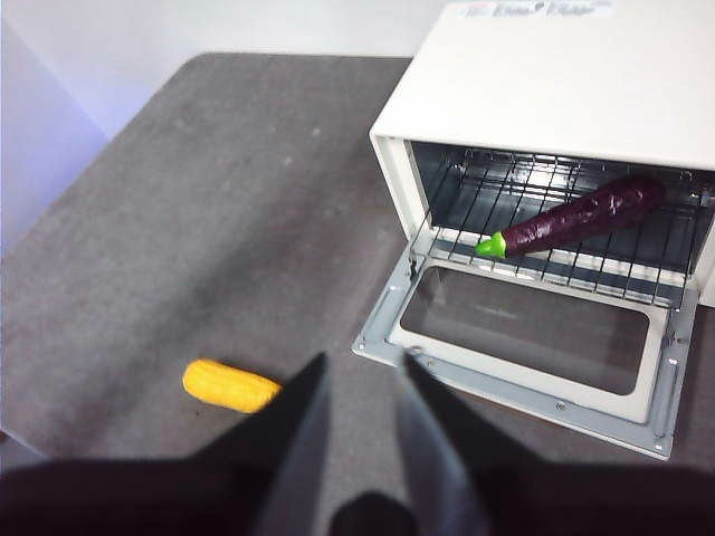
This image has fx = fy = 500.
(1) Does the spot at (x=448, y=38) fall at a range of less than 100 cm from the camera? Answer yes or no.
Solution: yes
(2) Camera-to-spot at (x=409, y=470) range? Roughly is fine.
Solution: approx. 11 cm
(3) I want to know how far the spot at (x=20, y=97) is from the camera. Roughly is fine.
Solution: approx. 132 cm
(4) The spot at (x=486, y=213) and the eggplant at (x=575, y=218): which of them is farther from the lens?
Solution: the spot at (x=486, y=213)
